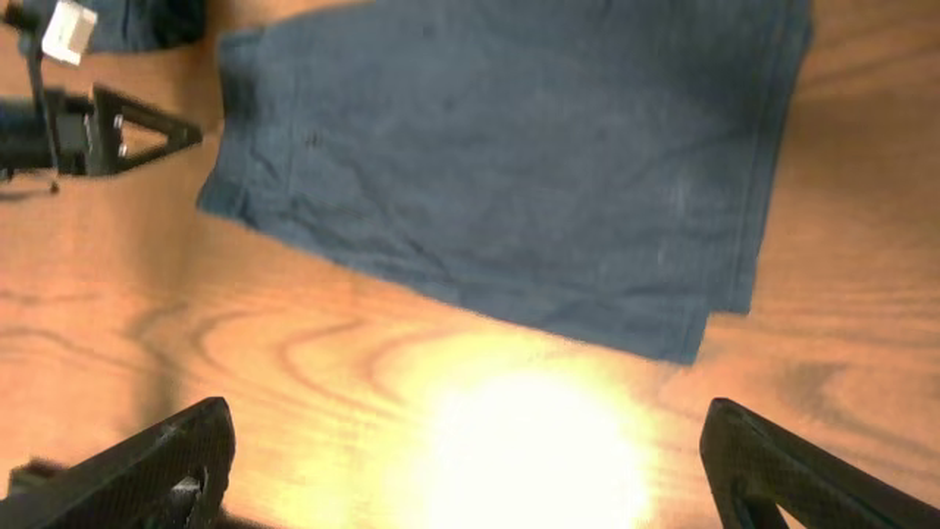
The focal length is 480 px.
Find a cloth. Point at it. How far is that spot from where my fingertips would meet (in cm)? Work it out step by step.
Where the fingertips would meet: at (464, 437), depth ≈ 9.5 cm
Cloth: at (507, 149), depth ≈ 40.0 cm
Ahead = object depth - fingertip depth = 40.0 - 9.5 = 30.5 cm
Right of the fingertips ≈ 3.5 cm
Down from the fingertips ≈ -13.0 cm
Straight-line distance = √(ahead² + right² + down²) = √(30.5² + 3.5² + (-13.0)²) = 33.3 cm
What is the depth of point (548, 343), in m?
0.37
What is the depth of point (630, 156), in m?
0.36
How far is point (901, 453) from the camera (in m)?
0.29
